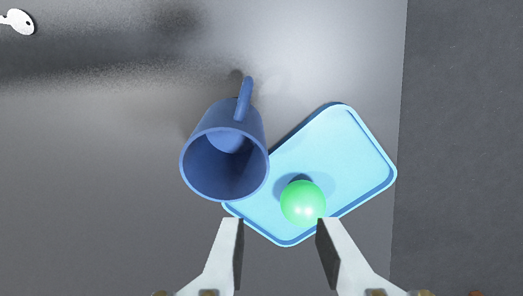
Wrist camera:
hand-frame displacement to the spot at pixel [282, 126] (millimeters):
20 to the right, then 18 up, then 179 forward
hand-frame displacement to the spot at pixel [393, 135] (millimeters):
184 to the right, then 2 up, then 191 forward
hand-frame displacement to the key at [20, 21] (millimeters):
252 to the left, then 132 up, then 142 forward
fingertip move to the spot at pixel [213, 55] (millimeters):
64 to the left, then 104 up, then 160 forward
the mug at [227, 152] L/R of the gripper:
left
